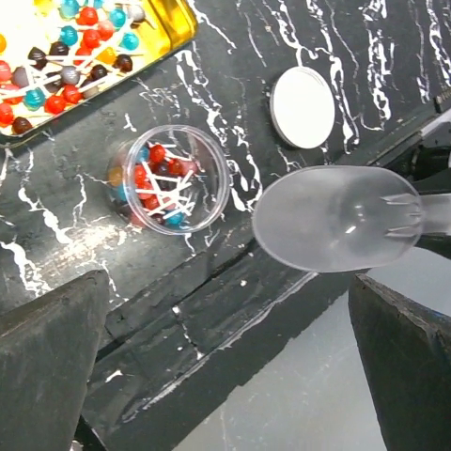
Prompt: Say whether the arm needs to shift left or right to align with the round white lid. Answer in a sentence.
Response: The side of the gripper that the round white lid is on is the right.

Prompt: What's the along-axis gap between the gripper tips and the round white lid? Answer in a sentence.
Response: In the gripper's forward direction, the gap from the tips to the round white lid measures 30.0 centimetres.

